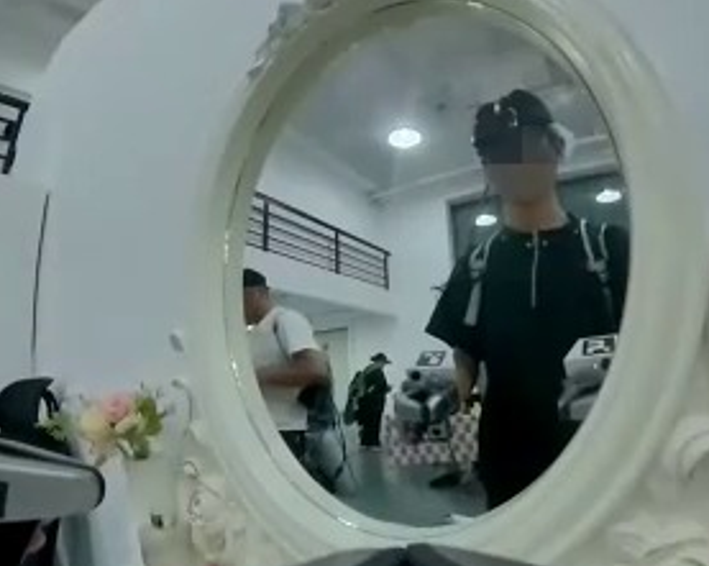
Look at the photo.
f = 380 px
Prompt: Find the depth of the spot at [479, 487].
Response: 286 mm, roughly.

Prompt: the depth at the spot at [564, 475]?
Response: That's 211 mm.

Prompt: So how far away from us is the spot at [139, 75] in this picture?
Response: Looks like 874 mm.

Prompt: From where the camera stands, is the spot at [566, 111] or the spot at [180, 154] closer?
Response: The spot at [566, 111] sits closer.

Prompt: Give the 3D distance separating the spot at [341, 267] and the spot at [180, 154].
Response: Looks like 377 mm.

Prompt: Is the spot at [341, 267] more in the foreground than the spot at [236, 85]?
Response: yes

